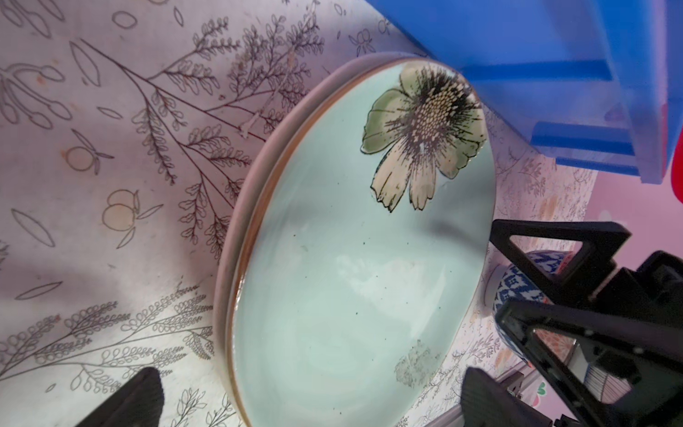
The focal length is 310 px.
* **depth of the spot at pixel <667, 281>:** 20cm
* **Distance (the flowered plate @ <353, 276>, the spot at pixel <667, 281>):** 19cm
* **camera depth of the flowered plate @ <353, 276>:** 16cm
* **the spot at pixel <643, 75> depth from viewpoint:** 13cm
* **camera range to the spot at pixel <333, 99>:** 11cm
* **the spot at pixel <158, 98> distance from lens:** 10cm
* **farther object (the spot at pixel <45, 358> | the spot at pixel <330, 262>):** The spot at pixel <330, 262>
* **the spot at pixel <55, 36> camera depth:** 8cm
